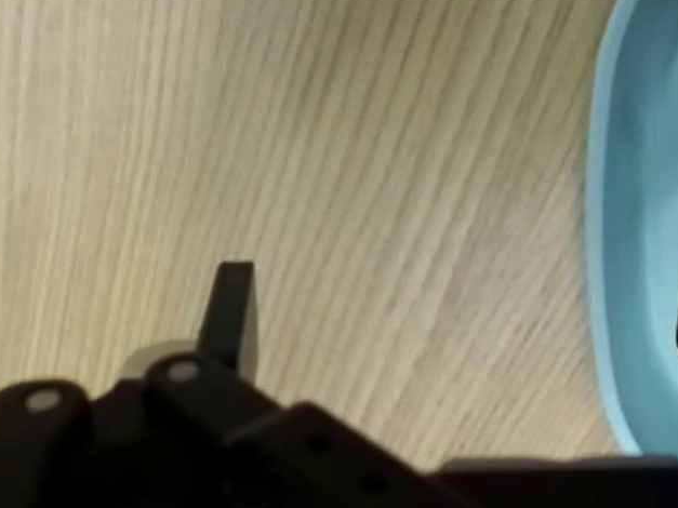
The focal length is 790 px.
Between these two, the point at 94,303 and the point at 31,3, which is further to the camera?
the point at 94,303

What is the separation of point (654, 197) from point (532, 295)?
0.042 m

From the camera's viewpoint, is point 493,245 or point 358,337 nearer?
point 493,245

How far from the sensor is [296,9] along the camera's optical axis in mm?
202

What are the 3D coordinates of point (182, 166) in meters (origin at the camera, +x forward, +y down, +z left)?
(0.228, -0.025, 0.046)

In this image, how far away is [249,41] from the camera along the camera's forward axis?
0.209 meters

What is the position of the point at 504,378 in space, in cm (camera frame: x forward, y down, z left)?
(23.5, 3.6, -4.8)

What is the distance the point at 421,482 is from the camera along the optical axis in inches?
3.32

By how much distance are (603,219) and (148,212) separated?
5.12 inches

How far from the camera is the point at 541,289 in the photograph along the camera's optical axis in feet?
0.725

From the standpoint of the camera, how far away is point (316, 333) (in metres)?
0.242

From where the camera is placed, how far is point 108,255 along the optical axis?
0.808ft

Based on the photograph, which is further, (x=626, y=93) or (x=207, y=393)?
(x=626, y=93)

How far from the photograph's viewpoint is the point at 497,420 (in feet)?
0.793

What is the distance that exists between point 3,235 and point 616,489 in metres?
0.214

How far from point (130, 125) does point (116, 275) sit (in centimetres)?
5.0

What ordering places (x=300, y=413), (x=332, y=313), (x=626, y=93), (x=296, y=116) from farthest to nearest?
(x=332, y=313), (x=296, y=116), (x=626, y=93), (x=300, y=413)

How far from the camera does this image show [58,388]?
4.33 inches

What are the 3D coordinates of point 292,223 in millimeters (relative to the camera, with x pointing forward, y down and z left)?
(228, -9, 14)

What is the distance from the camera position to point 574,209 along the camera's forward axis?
8.25 inches

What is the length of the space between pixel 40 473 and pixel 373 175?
140 millimetres

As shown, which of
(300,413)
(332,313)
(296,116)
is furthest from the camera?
(332,313)

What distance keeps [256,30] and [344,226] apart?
0.196ft
